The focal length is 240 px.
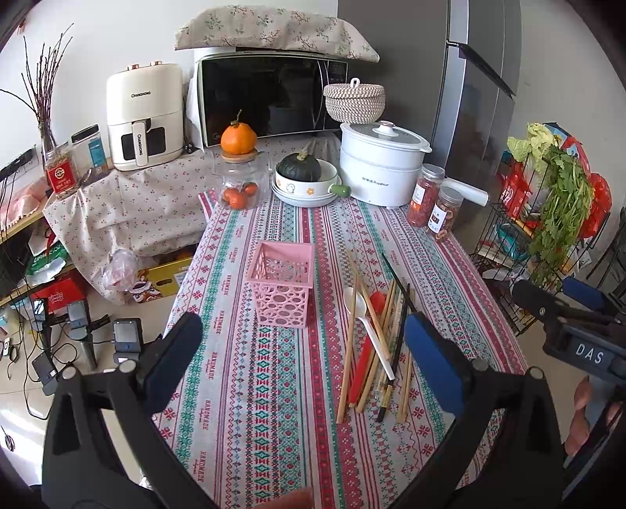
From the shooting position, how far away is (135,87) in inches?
15.37

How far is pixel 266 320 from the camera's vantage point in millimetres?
325

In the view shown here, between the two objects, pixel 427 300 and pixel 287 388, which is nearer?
pixel 287 388

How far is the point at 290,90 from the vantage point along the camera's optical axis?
1.888 feet

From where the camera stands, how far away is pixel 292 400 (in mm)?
248

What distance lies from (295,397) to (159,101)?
696 millimetres

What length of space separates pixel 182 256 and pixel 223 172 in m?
0.368

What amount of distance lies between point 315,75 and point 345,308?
2.069 ft

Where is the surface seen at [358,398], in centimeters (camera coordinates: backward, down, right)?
(-24.8, 18.8, 6.9)

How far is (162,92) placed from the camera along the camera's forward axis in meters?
0.450

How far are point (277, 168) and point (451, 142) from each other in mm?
528

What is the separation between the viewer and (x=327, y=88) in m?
0.523

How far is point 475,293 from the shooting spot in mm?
375

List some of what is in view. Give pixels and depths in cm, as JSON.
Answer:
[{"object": "pink perforated utensil holder", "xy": [284, 286], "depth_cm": 27.7}, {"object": "white electric pot", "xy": [382, 165], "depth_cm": 50.2}, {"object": "dark squash", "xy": [298, 168], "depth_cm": 52.3}, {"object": "white spoon", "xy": [366, 325], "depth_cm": 32.0}]

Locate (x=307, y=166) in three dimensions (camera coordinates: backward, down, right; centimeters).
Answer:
(-52.7, -18.1, 1.1)

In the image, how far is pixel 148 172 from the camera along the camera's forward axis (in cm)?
54.3

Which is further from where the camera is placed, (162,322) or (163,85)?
(162,322)
